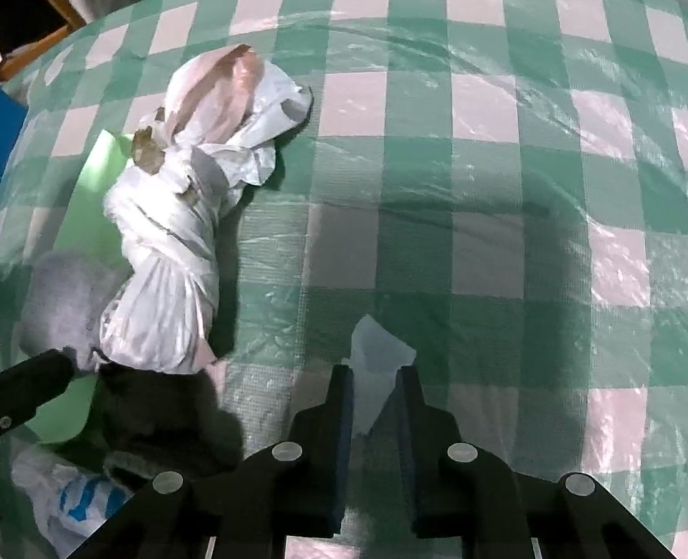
Q1. Is point (405,178) less than 30 cm away from where the picture was taken? Answer in JSON.
A1. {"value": true}

Q2. How far back from the lens is point (306,315)? Use cm. Roughly is fine. Answer in JSON.
A2. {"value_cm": 15}

Q3. Tell me how far into the scene point (123,357) sits, measured from the camera. Use cm. Roughly is fine. Answer in JSON.
A3. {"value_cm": 11}

Q4. How far would I have to move to get from point (320,166) to point (451,318) in a straight line? Use cm. Roughly is fine. Answer in JSON.
A4. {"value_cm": 8}

Q5. So how far away from us is point (320,166) in this picture? Use cm. Roughly is fine. Answer in JSON.
A5. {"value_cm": 16}

Q6. What's the camera depth reading for point (434,66)? Use cm. Roughly is fine. Answer in JSON.
A6. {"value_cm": 16}

